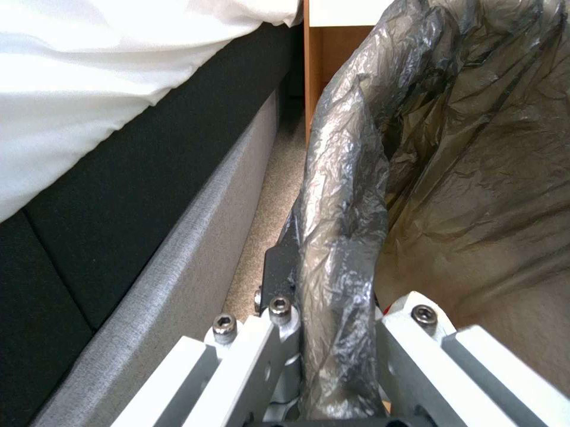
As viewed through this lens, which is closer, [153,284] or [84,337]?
[84,337]

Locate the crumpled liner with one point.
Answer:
(341, 237)

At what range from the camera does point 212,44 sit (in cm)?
41.1

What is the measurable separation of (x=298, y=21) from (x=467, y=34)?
2.080 feet

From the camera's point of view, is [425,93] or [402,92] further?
[425,93]

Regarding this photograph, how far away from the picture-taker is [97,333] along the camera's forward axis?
0.310 metres

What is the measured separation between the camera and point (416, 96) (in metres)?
0.152

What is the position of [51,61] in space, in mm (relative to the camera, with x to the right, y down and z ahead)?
(-172, -87, 212)

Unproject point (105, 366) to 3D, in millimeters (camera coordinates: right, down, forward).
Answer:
(-182, 115, 293)

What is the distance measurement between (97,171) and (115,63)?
0.261 feet

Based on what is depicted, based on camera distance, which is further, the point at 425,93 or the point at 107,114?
the point at 107,114

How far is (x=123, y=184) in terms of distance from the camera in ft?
1.016

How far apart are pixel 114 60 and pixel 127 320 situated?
0.206 metres

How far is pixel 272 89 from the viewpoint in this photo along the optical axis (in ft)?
2.109

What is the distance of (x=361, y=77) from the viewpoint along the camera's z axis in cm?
12.1

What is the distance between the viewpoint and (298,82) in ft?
3.449

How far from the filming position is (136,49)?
0.287 m

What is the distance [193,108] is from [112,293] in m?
0.206
